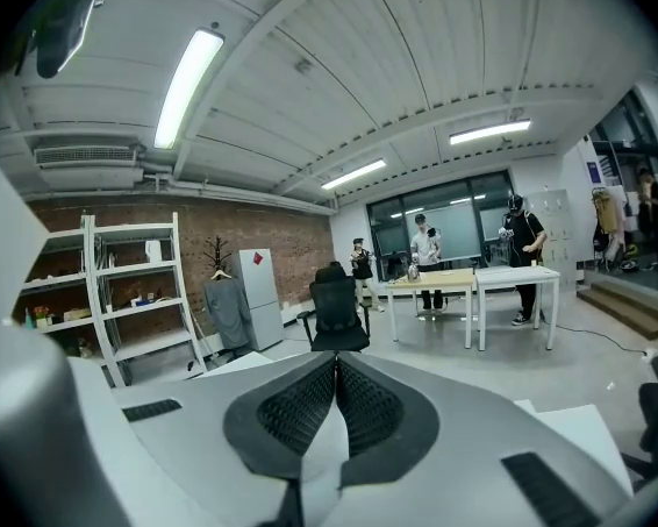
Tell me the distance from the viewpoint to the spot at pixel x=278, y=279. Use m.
3.519 m
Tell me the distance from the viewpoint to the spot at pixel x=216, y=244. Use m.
2.229 m
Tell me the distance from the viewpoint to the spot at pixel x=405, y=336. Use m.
2.166 m
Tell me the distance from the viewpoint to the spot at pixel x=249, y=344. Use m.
2.488 m
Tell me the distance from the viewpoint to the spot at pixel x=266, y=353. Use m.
2.370 m
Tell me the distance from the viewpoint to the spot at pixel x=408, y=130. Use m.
1.870 m
